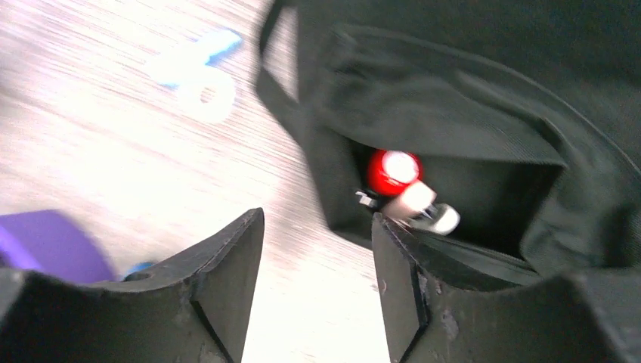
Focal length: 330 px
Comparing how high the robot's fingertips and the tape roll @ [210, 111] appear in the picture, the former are lower.
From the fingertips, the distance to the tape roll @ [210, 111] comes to 20.6 centimeters.
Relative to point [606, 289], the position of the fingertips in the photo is higher.
